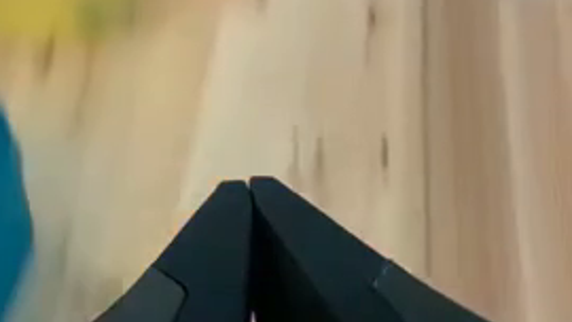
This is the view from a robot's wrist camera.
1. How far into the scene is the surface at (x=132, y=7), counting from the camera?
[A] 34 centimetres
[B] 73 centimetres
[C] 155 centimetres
A
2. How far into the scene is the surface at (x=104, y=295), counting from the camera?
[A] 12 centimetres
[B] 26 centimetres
B
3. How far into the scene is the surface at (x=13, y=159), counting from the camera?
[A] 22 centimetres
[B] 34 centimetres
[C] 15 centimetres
A
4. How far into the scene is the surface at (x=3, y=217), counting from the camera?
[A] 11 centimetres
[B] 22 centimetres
B
